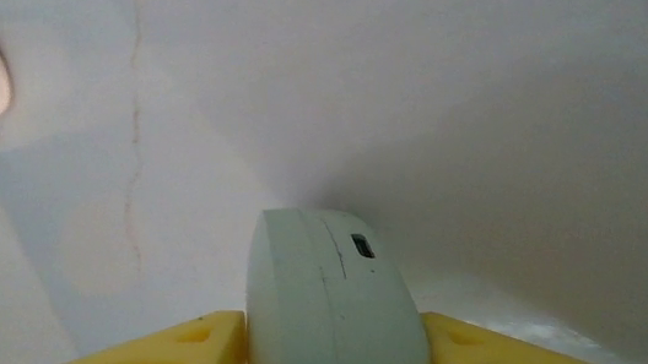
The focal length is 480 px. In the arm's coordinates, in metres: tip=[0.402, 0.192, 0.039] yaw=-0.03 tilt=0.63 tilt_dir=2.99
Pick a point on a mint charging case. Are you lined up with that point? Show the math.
Mint charging case: pixel (339, 341)
Spot straight below the gripper: (331, 335)
Error right in the image ≈ 0.012 m
Error up in the image ≈ 0.017 m
Image right, in the arm's axes = (cos(yaw), sin(yaw)) = (cos(-0.03), sin(-0.03)) = (1.000, -0.030)
Image up, in the arm's axes = (-sin(yaw), cos(yaw)) = (0.030, 1.000)
Move = error right * image right + error up * image up = 0.012 * (1.000, -0.030) + 0.017 * (0.030, 1.000) = (0.013, 0.017) m
Goal = tip + move = (0.402, 0.192) + (0.013, 0.017) = (0.415, 0.209) m
Distance to move = sqrt(0.013^2 + 0.017^2) = 0.021 m
Lined up (within 0.02 m)? 0.021 >= 0.02, so no
